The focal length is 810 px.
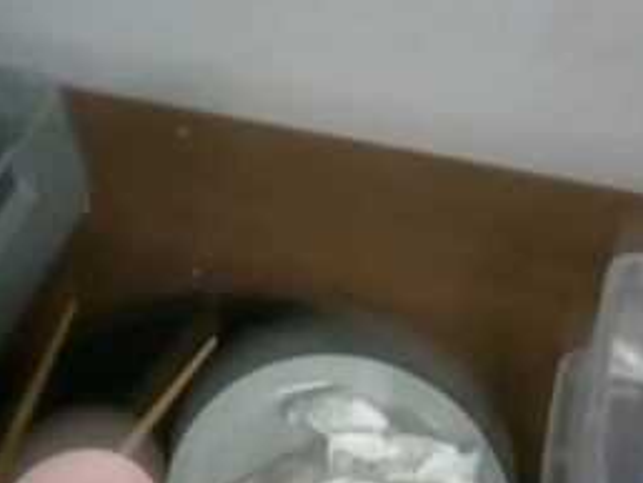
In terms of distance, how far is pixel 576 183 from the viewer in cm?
65.0

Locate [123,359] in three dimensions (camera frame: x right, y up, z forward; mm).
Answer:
(-130, -77, 521)

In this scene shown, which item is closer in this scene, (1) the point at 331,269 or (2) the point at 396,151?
(1) the point at 331,269

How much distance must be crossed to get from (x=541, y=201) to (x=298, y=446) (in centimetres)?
28.5

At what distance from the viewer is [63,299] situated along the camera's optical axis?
55.3 centimetres

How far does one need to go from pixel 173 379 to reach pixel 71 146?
0.189m

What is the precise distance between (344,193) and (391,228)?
49mm

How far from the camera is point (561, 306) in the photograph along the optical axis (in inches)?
22.80

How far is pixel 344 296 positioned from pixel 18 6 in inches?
14.19

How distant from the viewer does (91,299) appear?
1.822ft

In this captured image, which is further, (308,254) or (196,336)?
(308,254)

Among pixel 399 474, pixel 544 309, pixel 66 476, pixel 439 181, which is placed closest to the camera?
pixel 66 476

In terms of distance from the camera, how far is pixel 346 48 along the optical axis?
60.8cm

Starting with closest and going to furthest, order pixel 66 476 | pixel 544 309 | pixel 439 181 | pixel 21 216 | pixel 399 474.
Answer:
pixel 66 476
pixel 399 474
pixel 21 216
pixel 544 309
pixel 439 181

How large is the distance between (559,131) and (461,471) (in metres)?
0.275

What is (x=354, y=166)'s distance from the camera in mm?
662

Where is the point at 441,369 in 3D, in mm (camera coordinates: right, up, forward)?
(76, -82, 536)

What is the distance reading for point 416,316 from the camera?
56.5 cm

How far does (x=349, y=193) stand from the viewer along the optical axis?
64.0 cm

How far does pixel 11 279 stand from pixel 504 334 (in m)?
0.331

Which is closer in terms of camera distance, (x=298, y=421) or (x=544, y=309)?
(x=298, y=421)

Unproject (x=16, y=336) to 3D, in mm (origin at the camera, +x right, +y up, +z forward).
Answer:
(-206, -64, 528)

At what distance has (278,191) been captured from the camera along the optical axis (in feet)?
2.094
